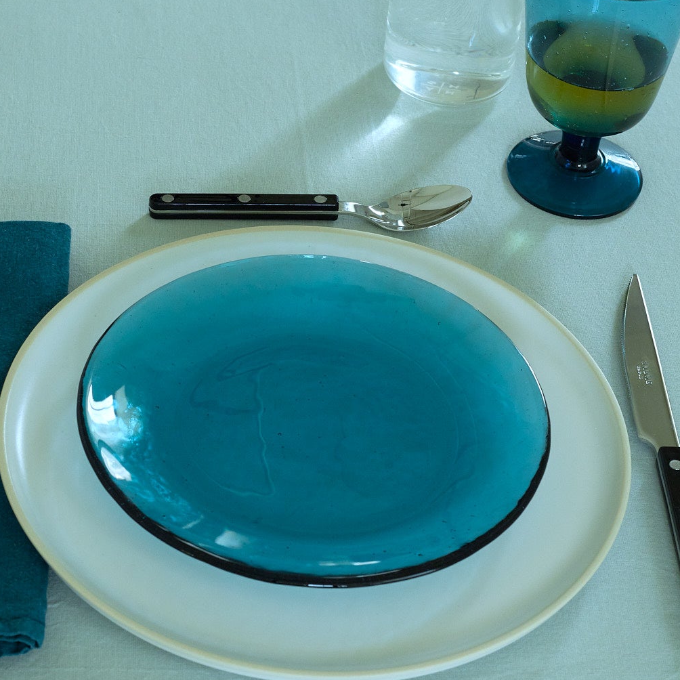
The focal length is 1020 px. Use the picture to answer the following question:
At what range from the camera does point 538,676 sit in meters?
0.51

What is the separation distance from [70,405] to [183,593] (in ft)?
0.44

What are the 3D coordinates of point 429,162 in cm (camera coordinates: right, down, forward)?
(7, -14, 80)

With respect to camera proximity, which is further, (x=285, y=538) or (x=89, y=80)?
(x=89, y=80)

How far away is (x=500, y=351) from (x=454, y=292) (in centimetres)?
8

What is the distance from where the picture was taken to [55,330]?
60 cm

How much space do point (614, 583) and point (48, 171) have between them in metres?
0.50

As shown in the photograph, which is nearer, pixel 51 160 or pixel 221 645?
pixel 221 645

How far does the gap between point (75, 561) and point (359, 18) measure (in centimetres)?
61

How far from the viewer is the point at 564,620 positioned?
1.75 ft

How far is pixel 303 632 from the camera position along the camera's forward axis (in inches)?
19.2

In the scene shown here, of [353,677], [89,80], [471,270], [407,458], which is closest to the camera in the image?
[353,677]

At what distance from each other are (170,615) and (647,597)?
248mm

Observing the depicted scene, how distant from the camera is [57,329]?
60cm

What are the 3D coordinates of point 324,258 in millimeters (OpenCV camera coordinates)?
(-10, -52, 651)

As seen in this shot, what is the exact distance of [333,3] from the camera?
3.13 feet

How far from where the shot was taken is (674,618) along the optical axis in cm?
54

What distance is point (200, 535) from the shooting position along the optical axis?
19.3 inches

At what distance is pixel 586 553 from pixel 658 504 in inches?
3.4

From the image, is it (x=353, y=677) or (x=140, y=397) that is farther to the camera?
(x=140, y=397)

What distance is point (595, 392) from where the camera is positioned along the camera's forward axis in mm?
600

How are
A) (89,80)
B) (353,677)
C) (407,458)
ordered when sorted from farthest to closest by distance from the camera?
(89,80)
(407,458)
(353,677)

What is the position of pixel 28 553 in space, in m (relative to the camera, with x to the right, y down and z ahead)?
(-0.16, 0.11, 0.52)
